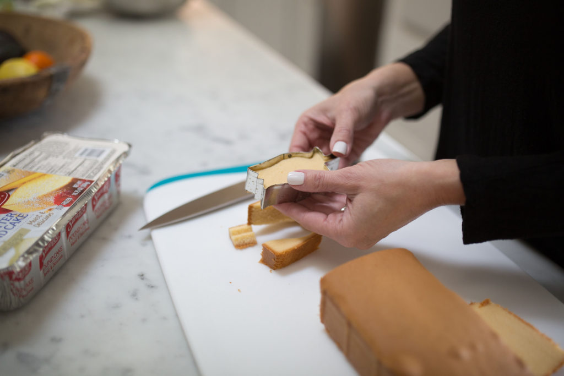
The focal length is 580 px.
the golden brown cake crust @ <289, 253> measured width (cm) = 2.3
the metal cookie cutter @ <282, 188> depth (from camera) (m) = 0.543
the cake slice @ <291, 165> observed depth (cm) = 57.2
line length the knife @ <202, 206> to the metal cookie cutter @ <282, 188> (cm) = 10.8
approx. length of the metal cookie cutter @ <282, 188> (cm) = 9.0
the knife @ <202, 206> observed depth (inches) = 23.9
